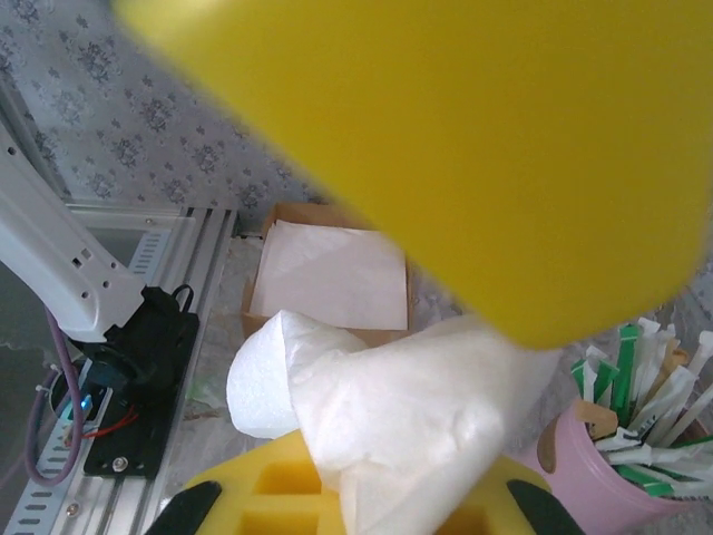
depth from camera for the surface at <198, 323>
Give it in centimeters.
56.1 centimeters.
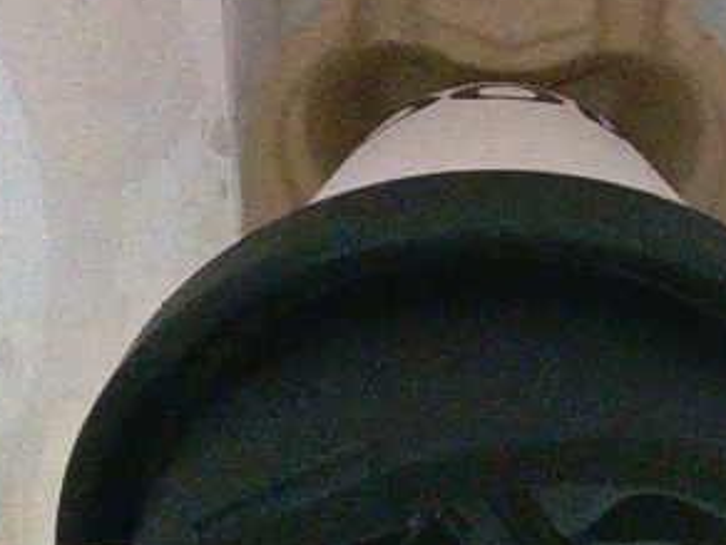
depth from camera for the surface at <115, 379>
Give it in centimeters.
9.0 centimeters.
